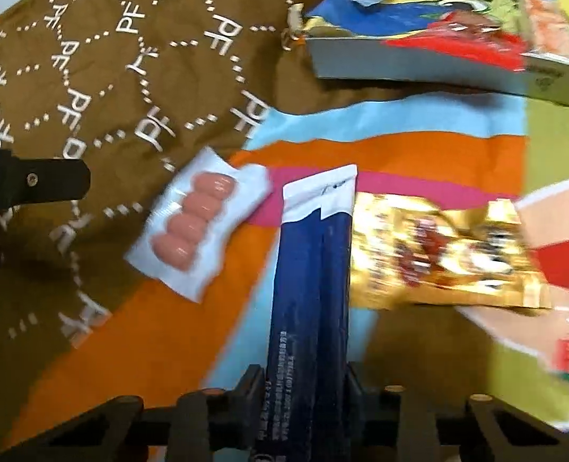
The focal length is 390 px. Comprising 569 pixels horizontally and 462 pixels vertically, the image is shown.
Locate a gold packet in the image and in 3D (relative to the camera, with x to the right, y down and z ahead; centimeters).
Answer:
[438,251], at (7.7, 0.9, 18.7)

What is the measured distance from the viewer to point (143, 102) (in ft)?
0.900

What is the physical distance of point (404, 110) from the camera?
25.0 cm

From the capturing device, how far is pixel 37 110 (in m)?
0.287

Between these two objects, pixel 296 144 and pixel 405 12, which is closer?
pixel 296 144

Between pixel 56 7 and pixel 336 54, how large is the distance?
314 millimetres

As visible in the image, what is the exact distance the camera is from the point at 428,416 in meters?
0.075

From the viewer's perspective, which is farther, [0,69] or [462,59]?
[0,69]

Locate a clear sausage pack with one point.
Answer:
(194,225)

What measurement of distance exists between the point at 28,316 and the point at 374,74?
0.902 feet

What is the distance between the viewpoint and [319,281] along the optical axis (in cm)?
14.9

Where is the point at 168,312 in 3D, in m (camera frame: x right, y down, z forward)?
(-0.062, 0.042, 0.201)

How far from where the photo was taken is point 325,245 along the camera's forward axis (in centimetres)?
16.0

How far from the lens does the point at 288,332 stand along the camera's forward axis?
0.446ft

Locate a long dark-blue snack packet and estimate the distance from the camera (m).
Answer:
[311, 273], 0.152 m

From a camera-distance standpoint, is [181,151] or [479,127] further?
[181,151]

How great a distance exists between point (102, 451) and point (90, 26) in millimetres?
384

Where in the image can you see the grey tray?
(406, 66)

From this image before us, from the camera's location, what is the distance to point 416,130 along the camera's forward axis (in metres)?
0.233

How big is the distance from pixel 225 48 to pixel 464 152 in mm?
198

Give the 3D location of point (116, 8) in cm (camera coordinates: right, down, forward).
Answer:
(-16.3, -22.1, 31.5)
